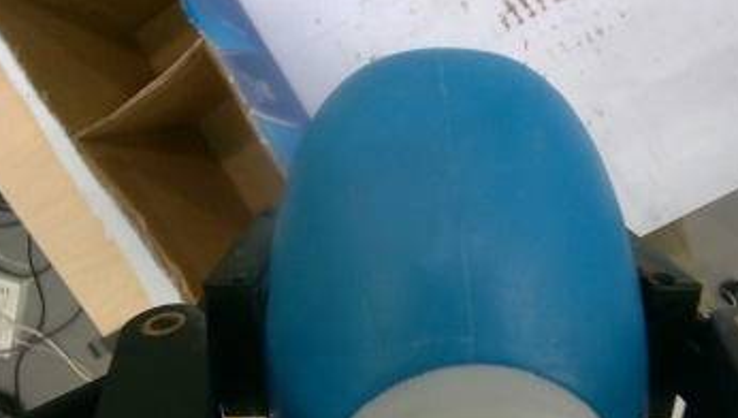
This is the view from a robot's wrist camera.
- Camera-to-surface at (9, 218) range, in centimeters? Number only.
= 115.3
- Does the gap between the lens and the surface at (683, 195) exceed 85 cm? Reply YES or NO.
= NO
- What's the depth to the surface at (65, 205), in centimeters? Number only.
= 47.1
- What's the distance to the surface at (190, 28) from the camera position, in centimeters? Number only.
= 40.9
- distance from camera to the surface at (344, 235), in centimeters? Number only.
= 7.1
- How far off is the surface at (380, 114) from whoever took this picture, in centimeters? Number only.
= 8.0
